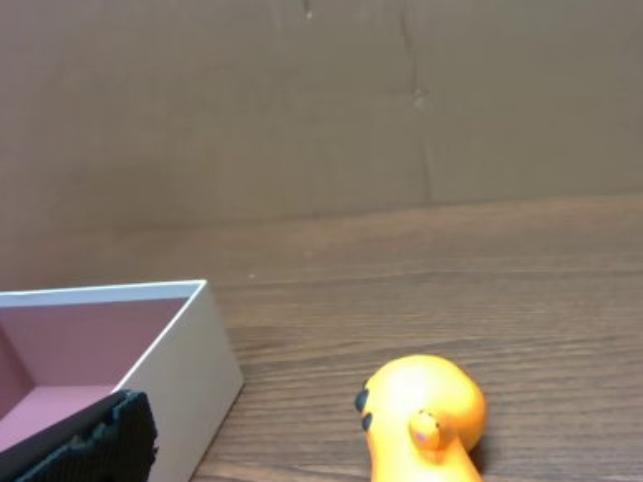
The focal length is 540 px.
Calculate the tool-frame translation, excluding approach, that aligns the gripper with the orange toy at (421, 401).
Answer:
1.1 centimeters to the right / 12.6 centimeters down
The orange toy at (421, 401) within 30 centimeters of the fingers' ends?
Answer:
yep
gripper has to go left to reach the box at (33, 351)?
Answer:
yep
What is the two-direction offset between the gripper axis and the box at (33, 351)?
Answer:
28.2 centimeters to the left / 18.6 centimeters down
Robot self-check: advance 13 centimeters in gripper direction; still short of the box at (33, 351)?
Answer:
yep
